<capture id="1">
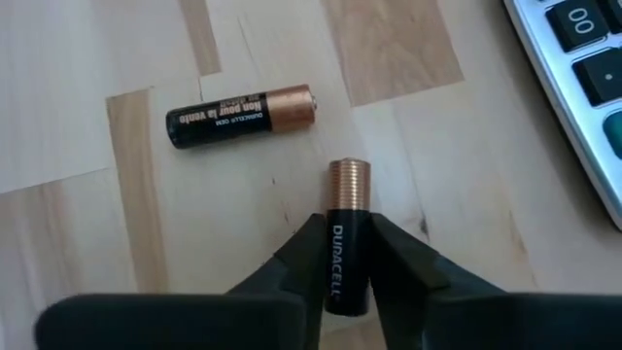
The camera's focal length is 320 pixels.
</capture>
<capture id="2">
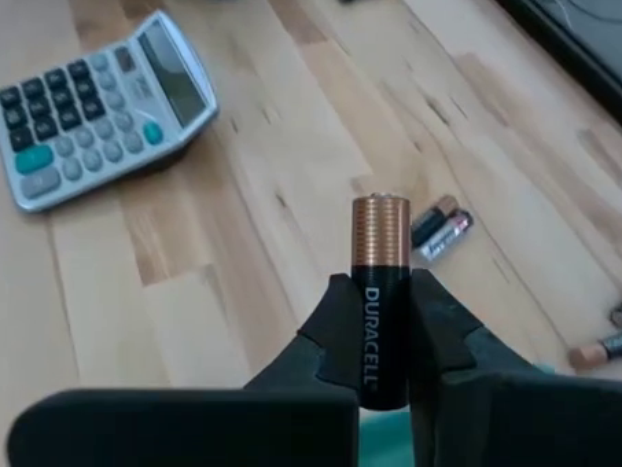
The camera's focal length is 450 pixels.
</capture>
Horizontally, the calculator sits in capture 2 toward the left.
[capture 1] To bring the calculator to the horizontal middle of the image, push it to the left.
